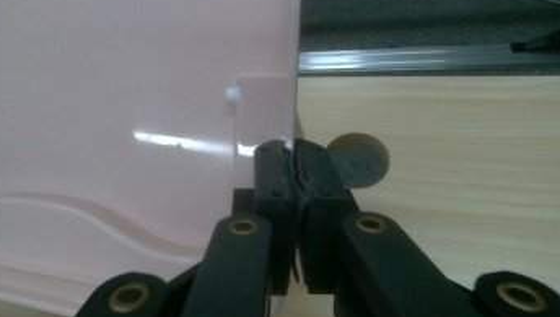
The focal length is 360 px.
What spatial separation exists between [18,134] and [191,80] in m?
0.10

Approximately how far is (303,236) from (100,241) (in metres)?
0.12

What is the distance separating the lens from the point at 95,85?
16.7 centimetres

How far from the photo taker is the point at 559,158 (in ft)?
0.85

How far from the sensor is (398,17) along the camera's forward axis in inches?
49.38

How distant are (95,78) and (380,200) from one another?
202 millimetres

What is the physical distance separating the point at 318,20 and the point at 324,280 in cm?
135.6

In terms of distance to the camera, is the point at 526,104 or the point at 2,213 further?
the point at 526,104

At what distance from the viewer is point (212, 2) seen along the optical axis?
0.15 m

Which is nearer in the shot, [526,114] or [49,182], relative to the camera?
[49,182]

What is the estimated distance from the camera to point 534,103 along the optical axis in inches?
11.22

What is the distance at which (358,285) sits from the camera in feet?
0.21

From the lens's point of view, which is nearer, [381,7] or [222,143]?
[222,143]

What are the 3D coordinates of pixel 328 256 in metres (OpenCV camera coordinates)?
(0.010, 0.021, 0.078)

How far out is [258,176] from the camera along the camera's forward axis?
8.7 cm

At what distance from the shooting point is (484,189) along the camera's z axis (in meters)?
0.26

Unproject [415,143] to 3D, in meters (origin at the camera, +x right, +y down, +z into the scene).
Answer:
(0.105, -0.012, 0.282)

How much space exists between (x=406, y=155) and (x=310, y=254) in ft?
0.72

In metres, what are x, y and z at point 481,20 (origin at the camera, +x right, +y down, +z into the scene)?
(0.660, -0.457, 1.190)

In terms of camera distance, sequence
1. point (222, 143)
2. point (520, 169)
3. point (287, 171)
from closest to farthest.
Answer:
point (287, 171)
point (222, 143)
point (520, 169)

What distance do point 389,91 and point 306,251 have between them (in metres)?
0.26

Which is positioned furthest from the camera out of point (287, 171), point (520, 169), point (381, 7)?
point (381, 7)

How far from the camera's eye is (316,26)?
4.276ft
